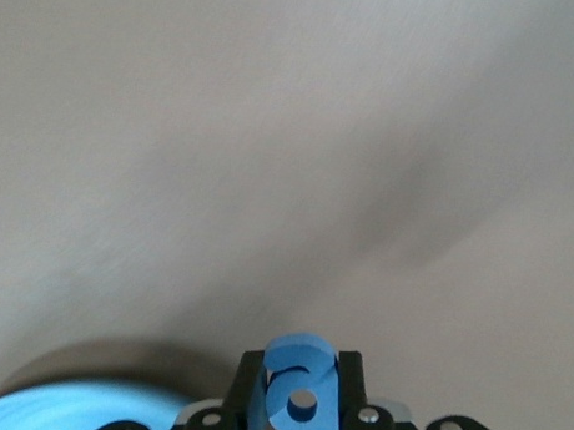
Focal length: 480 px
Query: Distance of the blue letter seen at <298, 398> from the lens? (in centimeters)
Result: 16.3
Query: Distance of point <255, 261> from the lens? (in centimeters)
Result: 22.6
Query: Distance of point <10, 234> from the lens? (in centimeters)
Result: 23.2
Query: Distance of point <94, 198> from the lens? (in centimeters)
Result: 22.5
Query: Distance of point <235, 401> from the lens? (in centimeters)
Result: 13.1
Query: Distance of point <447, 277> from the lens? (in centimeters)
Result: 22.0
